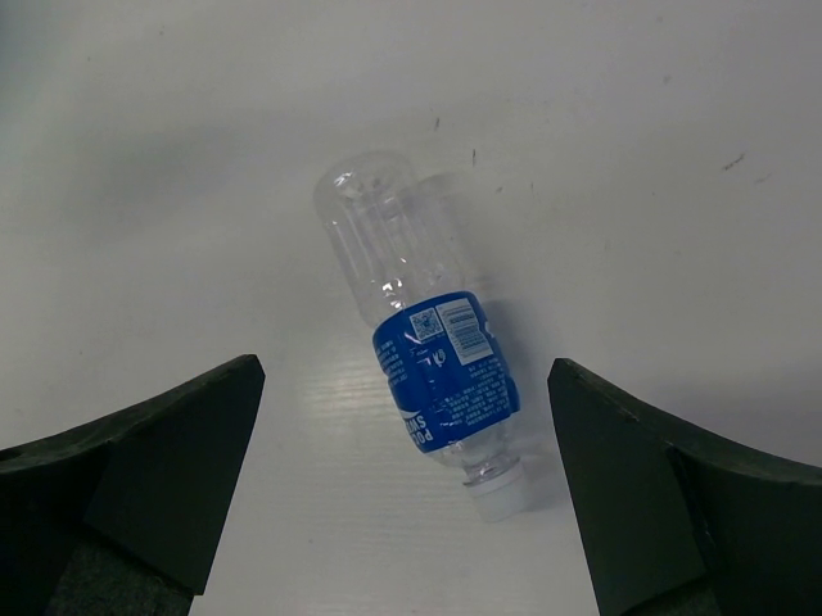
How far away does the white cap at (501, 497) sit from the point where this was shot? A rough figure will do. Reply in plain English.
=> Relative to the camera, the white cap at (501, 497) sits at a depth of 25 cm.
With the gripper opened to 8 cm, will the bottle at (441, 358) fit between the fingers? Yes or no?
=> Yes.
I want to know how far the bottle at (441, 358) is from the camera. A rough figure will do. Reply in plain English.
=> Looking through the camera, the bottle at (441, 358) is about 25 cm away.
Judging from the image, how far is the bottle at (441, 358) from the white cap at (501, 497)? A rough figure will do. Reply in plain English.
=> The Euclidean distance from the bottle at (441, 358) to the white cap at (501, 497) measures 7 cm.
